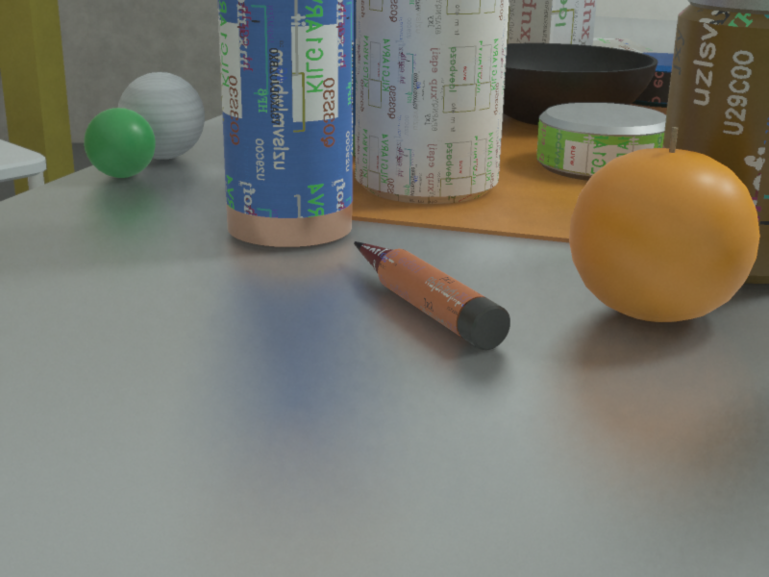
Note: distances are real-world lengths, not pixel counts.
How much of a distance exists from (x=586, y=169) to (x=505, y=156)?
0.078 metres

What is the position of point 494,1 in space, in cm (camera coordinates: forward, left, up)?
(55.3, -6.0, 15.6)

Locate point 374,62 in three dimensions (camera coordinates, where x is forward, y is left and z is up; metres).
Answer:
(0.565, 0.006, 0.125)

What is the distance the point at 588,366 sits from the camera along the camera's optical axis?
0.392m

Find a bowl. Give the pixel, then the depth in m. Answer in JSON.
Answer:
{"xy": [570, 86], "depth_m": 0.734}

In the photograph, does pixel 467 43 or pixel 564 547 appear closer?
pixel 564 547

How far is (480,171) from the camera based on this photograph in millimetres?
584

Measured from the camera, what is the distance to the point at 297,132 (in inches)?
19.31

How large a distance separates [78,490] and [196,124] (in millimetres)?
396

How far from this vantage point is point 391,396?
0.366 metres

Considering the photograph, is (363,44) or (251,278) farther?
(363,44)

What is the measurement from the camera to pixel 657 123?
24.96 inches

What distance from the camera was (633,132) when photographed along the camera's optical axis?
0.622 metres

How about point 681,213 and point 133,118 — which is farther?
point 133,118

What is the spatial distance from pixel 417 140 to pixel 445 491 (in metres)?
0.295

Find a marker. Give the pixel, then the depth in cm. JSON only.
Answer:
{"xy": [439, 295], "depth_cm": 41.8}

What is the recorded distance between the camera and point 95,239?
52.4cm

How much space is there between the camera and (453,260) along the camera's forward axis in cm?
50.4

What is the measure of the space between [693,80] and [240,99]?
0.211 meters
